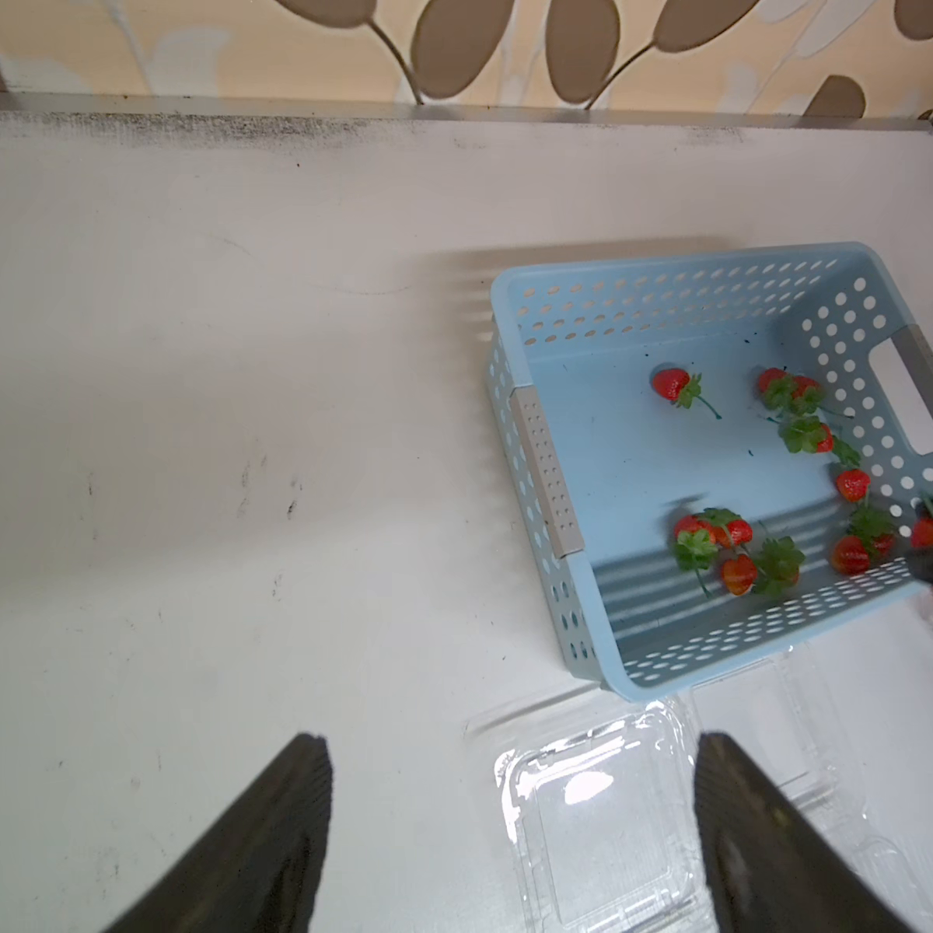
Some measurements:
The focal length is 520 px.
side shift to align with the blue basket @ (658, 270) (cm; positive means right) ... 9
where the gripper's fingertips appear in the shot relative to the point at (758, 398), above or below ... below
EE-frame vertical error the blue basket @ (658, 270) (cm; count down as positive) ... -4
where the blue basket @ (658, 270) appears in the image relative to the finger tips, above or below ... above
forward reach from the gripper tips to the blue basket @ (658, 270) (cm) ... 27
